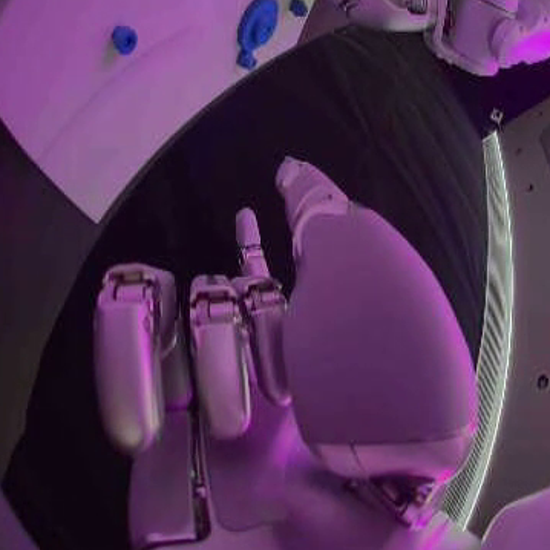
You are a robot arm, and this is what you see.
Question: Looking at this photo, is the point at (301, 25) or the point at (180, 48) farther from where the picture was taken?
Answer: The point at (301, 25).

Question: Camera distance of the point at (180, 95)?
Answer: 17.8 cm.

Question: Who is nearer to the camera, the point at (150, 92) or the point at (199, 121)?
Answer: The point at (150, 92).

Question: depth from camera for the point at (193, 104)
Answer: 21.0 cm.

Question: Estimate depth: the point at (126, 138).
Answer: 15.2 cm.

